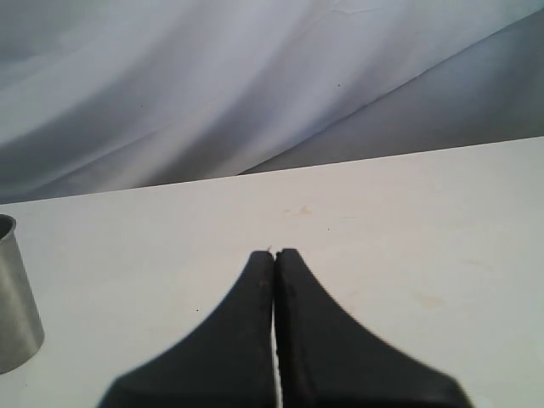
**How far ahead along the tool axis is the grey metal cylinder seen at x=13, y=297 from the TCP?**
18.9cm

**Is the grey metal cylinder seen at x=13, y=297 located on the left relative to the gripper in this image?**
yep

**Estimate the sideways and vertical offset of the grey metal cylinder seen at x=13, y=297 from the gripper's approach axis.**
left 21.1cm; down 13.5cm

